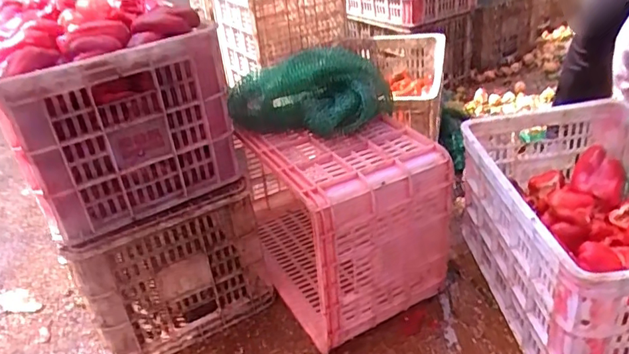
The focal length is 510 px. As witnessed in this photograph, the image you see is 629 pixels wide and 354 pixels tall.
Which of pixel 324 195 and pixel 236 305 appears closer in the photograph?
pixel 324 195

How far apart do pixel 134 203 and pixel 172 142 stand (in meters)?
0.13

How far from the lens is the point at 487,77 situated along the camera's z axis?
2032 millimetres

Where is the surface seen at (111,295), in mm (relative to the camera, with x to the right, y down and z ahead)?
(-361, 210, 910)

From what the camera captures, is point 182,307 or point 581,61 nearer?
point 182,307

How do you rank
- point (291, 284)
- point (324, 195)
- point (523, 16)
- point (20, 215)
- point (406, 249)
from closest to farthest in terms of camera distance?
point (324, 195) → point (406, 249) → point (291, 284) → point (20, 215) → point (523, 16)

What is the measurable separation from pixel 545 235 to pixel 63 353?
37.75 inches

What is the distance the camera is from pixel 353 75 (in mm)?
982

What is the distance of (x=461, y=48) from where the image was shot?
1.94 meters

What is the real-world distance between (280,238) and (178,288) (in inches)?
14.84

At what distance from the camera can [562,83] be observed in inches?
55.10

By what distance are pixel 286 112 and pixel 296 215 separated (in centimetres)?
34.8

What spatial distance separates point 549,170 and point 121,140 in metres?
0.92

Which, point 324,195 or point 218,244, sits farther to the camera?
point 218,244

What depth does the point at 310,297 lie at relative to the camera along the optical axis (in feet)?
3.81

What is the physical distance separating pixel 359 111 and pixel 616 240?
20.45 inches

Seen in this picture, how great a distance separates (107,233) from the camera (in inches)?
34.86

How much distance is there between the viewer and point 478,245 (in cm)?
113.9

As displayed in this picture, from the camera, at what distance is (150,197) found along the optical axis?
92.0 centimetres

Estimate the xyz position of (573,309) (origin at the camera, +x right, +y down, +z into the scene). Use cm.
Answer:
(37.0, 19.0, 73.3)

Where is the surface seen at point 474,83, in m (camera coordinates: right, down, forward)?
(0.635, -0.372, 2.033)

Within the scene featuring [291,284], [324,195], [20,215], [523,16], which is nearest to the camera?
[324,195]

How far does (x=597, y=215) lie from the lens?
1082 millimetres
